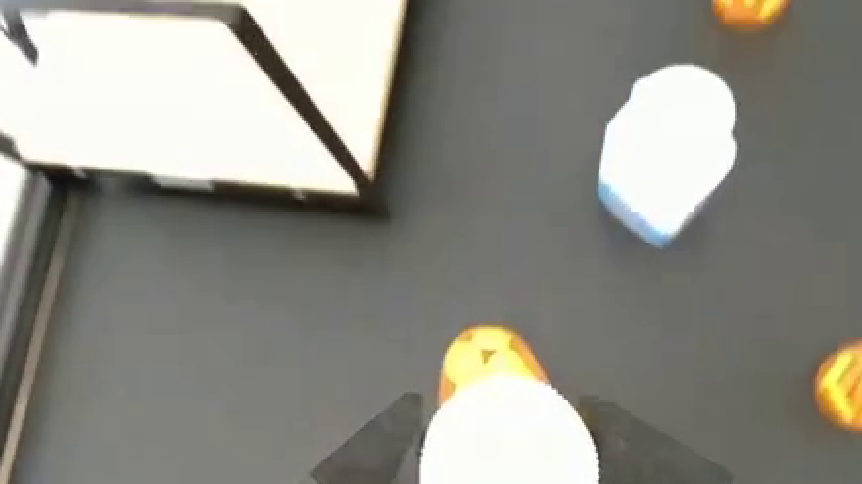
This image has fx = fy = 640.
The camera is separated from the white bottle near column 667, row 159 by 24.7 cm.
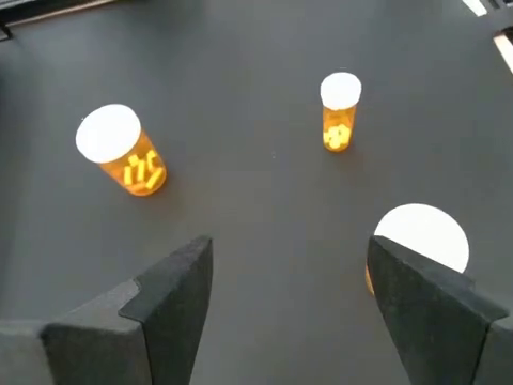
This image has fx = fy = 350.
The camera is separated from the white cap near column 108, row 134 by 24.2 cm.
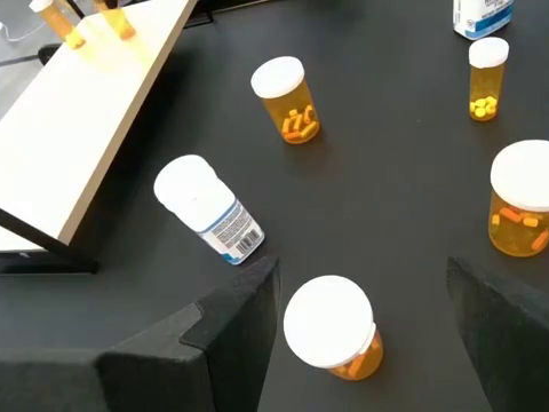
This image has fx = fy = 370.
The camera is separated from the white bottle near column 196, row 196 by 23.8 cm.
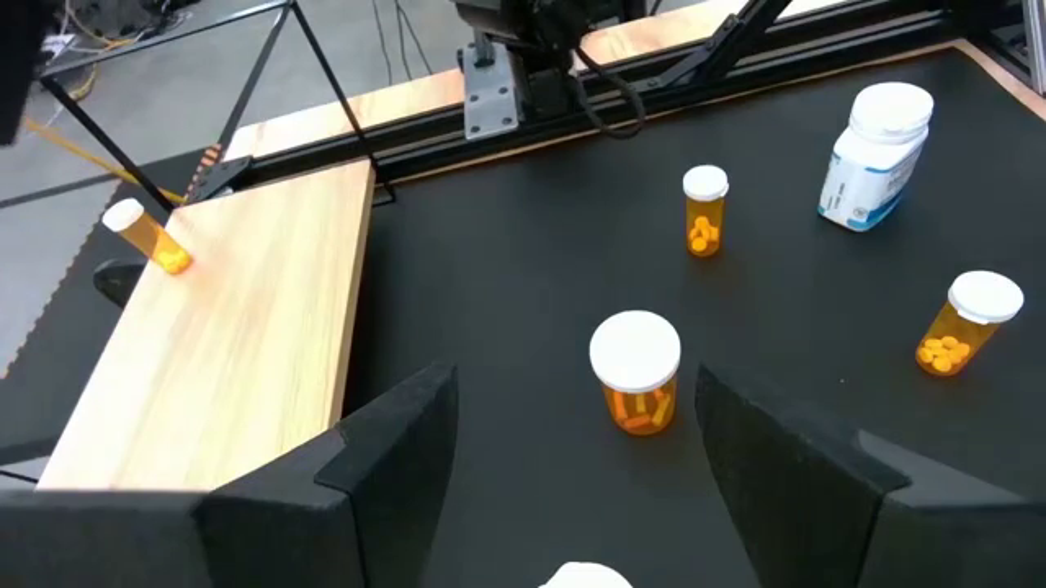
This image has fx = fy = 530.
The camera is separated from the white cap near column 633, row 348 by 26.5 cm.
